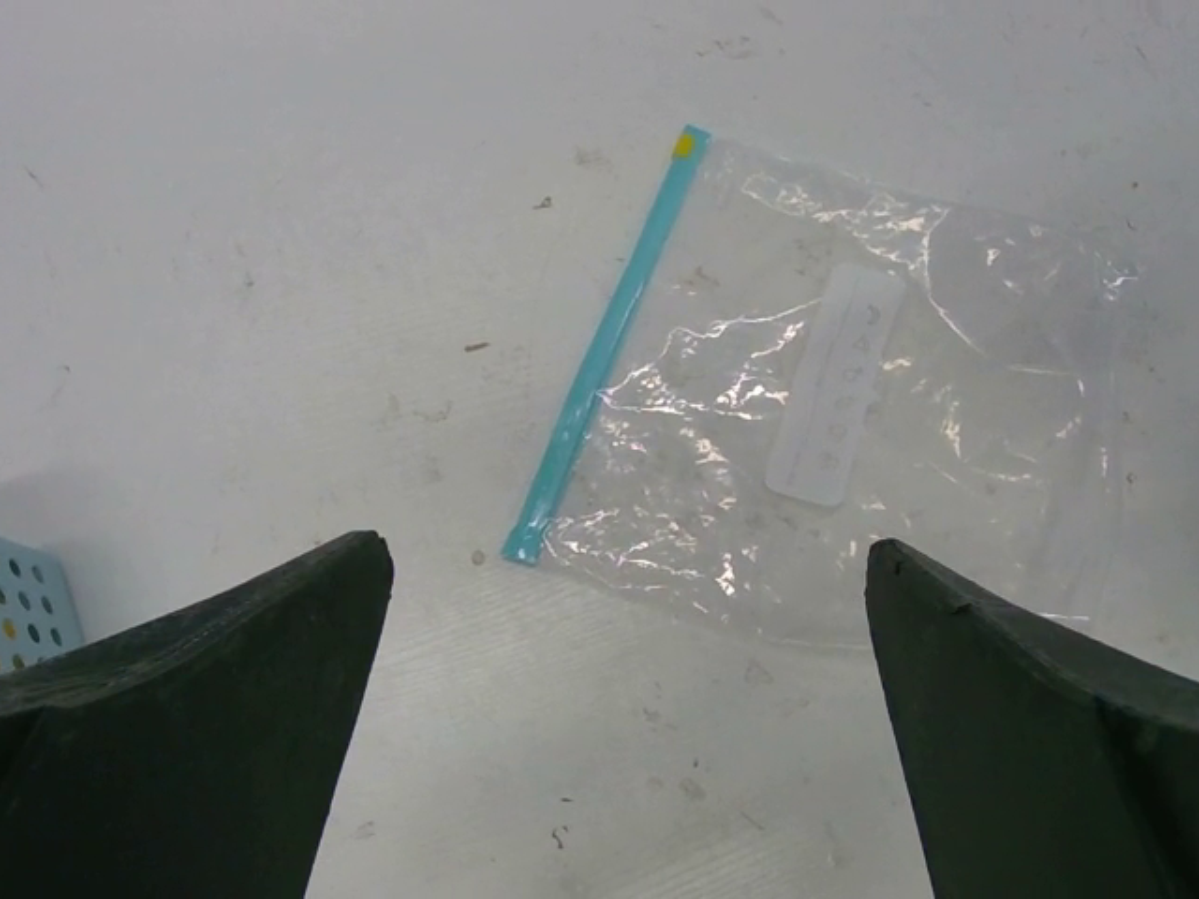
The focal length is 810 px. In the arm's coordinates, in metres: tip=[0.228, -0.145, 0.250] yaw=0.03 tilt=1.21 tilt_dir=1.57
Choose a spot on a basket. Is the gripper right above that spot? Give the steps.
Basket: pixel (4, 579)
Where the gripper would land: (600, 660)
Offset right in the picture ~ -0.238 m
Offset up in the picture ~ 0.022 m
Picture right, in the arm's axes = (cos(yaw), sin(yaw)) = (cos(0.03), sin(0.03)) = (1.000, 0.030)
Picture up, in the arm's axes = (-sin(yaw), cos(yaw)) = (-0.030, 1.000)
Move = offset right * picture right + offset up * picture up = -0.238 * (1.000, 0.030) + 0.022 * (-0.030, 1.000) = (-0.239, 0.015) m
New position = tip + move = (0.228, -0.145) + (-0.239, 0.015) = (-0.011, -0.130) m
Length of the move = sqrt((-0.239)**2 + 0.015**2) = 0.239 m
Lined up (within 0.02 m)? 0.239 >= 0.02, so no
